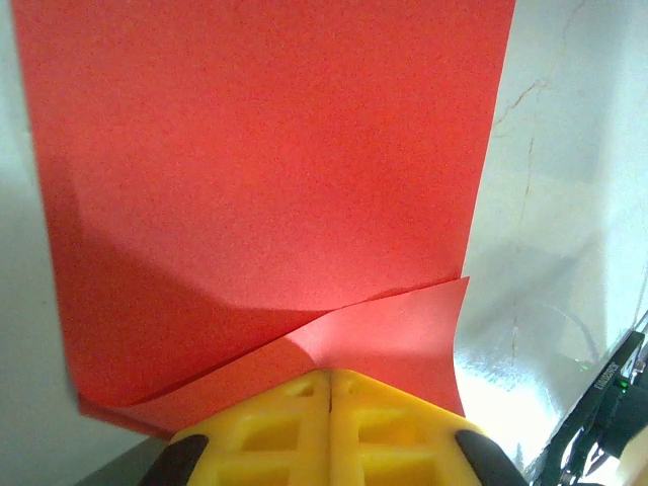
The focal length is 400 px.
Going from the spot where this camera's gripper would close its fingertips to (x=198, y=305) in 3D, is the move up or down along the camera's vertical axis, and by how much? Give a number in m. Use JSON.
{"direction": "up", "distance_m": 0.024}

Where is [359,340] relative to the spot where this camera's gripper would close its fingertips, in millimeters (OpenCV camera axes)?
(7, -11, 4)

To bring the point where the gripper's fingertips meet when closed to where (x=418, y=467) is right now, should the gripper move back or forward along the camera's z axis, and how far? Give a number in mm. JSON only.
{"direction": "back", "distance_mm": 35}

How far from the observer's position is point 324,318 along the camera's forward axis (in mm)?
88

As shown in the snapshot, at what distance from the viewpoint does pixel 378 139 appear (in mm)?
84

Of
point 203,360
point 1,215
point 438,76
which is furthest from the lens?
point 438,76

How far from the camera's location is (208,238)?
0.065m

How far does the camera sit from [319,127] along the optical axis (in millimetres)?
74

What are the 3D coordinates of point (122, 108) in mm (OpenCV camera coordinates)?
(-27, -18, 52)

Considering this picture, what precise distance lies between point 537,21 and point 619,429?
33.8 cm

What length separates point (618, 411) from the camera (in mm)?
317

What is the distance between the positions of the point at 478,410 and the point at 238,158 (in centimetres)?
15.5

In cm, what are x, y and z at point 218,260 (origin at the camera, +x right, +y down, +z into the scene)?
(-1.8, 0.3, 6.8)

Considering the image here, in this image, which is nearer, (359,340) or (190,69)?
(190,69)

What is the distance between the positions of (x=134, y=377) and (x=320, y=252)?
4.0 cm

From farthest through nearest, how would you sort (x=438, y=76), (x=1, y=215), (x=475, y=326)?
(x=475, y=326), (x=438, y=76), (x=1, y=215)

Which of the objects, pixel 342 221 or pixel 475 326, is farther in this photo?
pixel 475 326

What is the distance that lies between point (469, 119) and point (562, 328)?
168mm

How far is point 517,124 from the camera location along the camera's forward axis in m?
0.123

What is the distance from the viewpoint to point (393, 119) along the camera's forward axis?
0.086m

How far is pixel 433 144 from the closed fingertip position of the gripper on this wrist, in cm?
6.4

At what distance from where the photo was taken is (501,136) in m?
0.118

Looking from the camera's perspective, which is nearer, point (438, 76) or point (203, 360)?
point (203, 360)

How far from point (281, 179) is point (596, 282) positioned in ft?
0.810

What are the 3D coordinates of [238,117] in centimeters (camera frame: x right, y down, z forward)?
(-1.4, -2.0, 6.3)

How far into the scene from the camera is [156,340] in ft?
0.210
